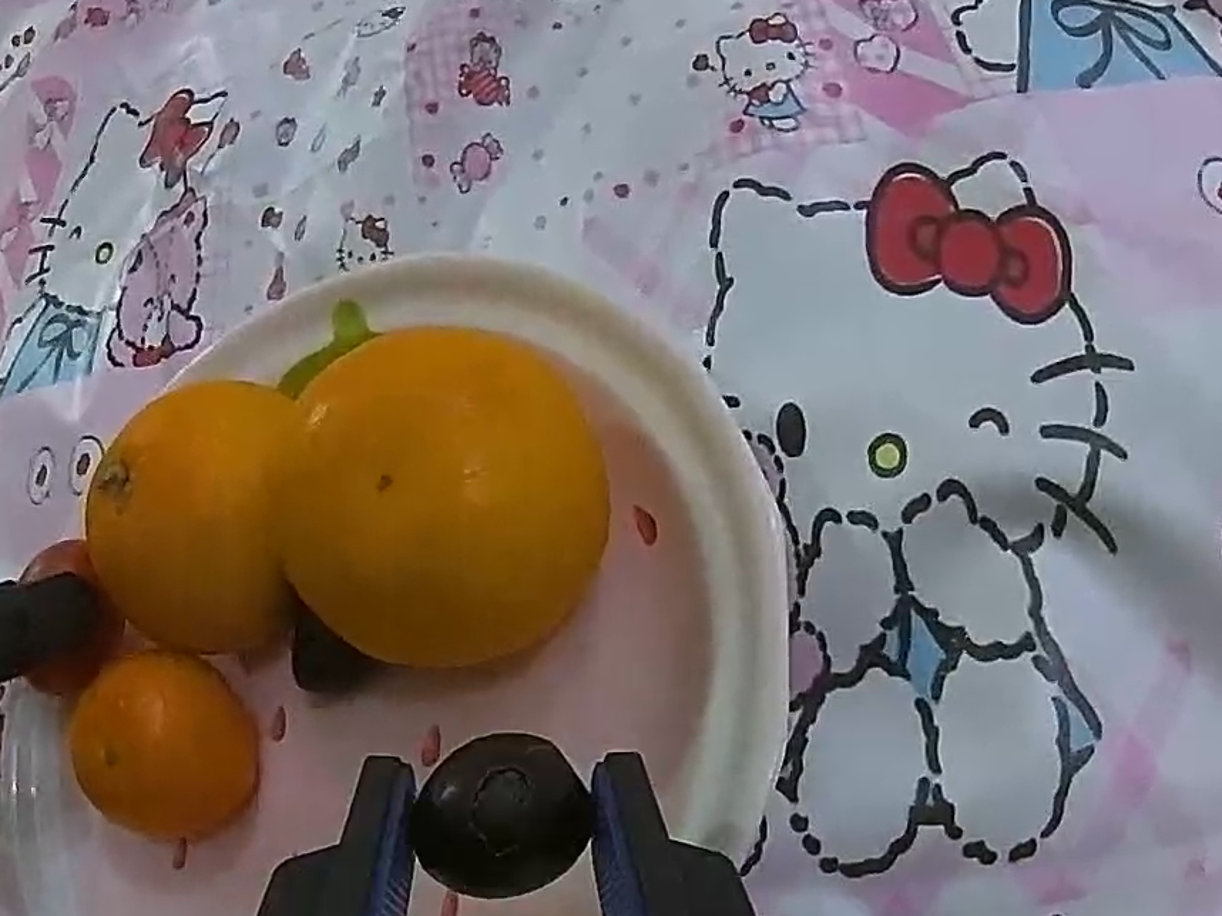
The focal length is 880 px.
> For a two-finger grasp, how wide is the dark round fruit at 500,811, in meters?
0.025 m.
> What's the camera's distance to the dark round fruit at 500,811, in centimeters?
11.2 cm.
